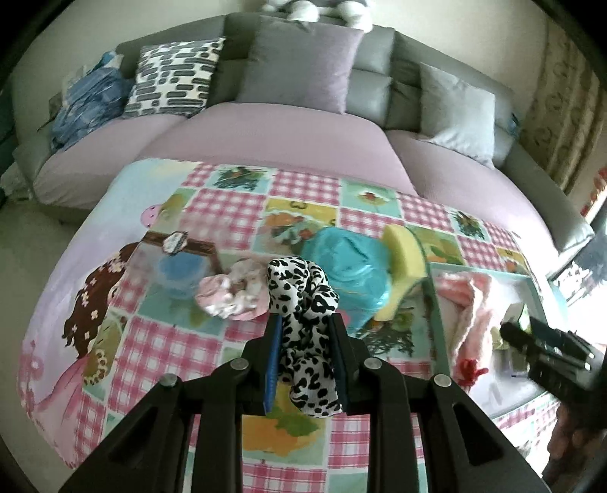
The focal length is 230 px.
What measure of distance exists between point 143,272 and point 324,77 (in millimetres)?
813

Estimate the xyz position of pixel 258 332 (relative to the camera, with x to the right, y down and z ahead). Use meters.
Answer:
(-0.047, 0.078, 0.242)

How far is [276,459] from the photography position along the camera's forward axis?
0.524 feet

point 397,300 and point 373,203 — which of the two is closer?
point 397,300

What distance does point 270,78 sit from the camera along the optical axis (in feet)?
2.10

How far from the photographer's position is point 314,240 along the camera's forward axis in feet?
0.73

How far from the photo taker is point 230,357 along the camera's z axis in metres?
0.22

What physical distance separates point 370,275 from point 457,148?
2.879 feet

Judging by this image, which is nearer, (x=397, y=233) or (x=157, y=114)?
(x=397, y=233)

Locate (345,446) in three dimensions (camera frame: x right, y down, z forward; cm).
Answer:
(4.2, 18.3, 17.4)

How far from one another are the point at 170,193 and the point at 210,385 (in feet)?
1.30

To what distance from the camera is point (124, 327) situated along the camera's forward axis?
21.3cm

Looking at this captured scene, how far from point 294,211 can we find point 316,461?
0.34 metres

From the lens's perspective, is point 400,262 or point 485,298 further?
point 485,298

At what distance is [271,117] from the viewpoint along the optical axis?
2.044ft

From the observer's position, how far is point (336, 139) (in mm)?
570

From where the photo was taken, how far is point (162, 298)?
246 millimetres

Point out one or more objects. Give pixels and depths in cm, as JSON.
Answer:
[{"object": "turquoise plastic pack", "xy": [349, 265], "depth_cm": 20.0}, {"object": "yellow-green sponge", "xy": [404, 258], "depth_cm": 20.2}, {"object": "pale pink scrunchie", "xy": [231, 292], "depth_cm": 21.9}, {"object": "grey sofa", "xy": [371, 72], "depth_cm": 73.2}, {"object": "black-and-white leopard-print fabric scrunchie", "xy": [307, 303], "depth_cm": 12.4}]
